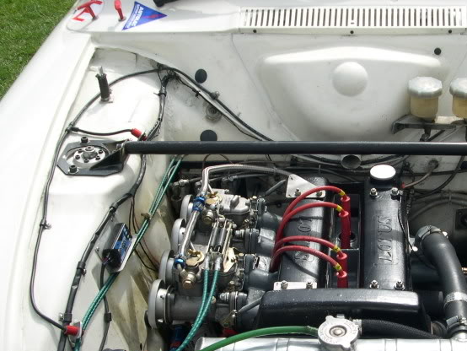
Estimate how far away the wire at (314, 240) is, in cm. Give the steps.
Opposite edges: (275, 242), (338, 245)
True size ≈ 11.9 cm
Size in pixels = sqrt((338 - 275)^2 + (245 - 242)^2) = 63 px
Focal length ≈ 740 px
Depth = focal length * true size / size in pixels = 740 * 11.9 / 63 = 139.8 cm
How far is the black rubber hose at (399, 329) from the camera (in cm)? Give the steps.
Opposite edges: (361, 330), (438, 336)
True size ≈ 11.7 cm
Size in pixels = sqrt((438 - 361)^2 + (336 - 330)^2) = 77 px
Depth = focal length * true size / size in pixels = 740 * 11.7 / 77 = 112.4 cm
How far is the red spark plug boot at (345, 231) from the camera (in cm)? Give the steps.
Opposite edges: (344, 209), (345, 249)
True size ≈ 8.0 cm
Size in pixels = sqrt((345 - 344)^2 + (249 - 209)^2) = 40 px
Depth = focal length * true size / size in pixels = 740 * 8.0 / 40 = 148.0 cm
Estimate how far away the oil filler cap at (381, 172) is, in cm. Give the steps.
Opposite edges: (369, 172), (396, 172)
True size ≈ 5.4 cm
Size in pixels = 396 - 369 = 27 px
Depth = focal length * true size / size in pixels = 740 * 5.4 / 27 = 148.0 cm
